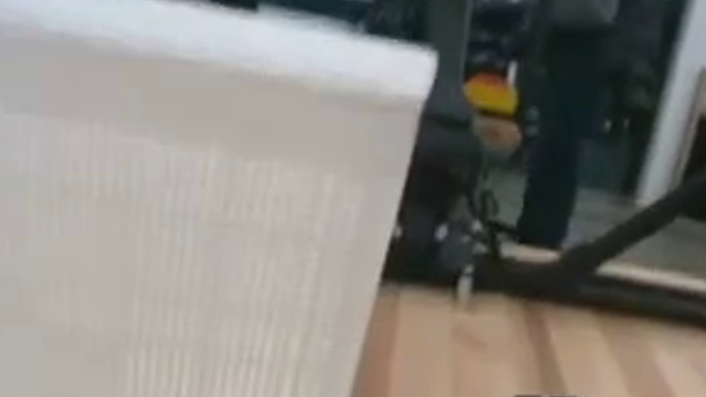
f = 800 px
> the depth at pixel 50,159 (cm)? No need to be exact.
roughly 26cm
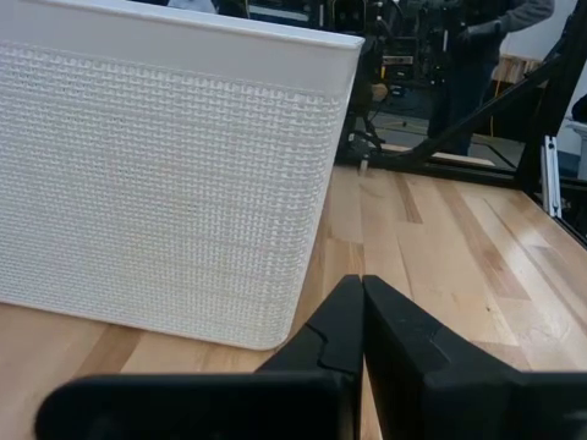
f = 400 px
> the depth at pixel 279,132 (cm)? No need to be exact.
roughly 24cm
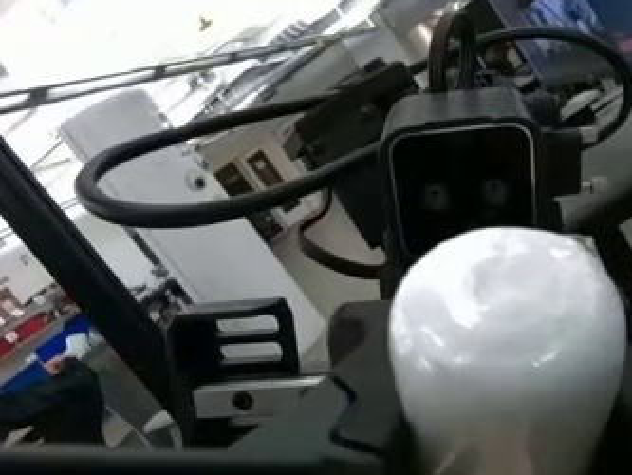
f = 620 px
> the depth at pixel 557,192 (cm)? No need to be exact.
roughly 19cm
